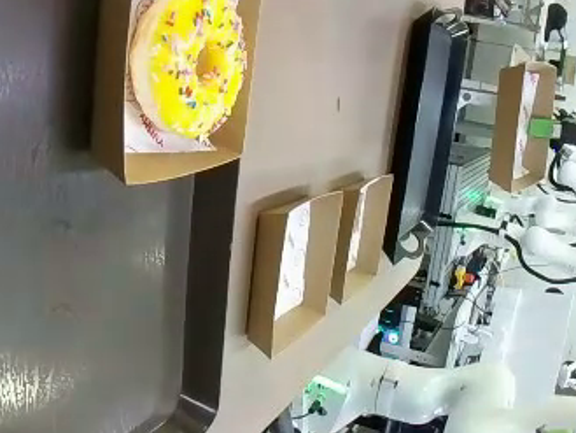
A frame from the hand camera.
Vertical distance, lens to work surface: 251 mm.
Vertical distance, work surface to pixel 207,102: 42 mm.
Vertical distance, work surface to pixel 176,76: 41 mm.
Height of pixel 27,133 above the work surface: 0 mm.
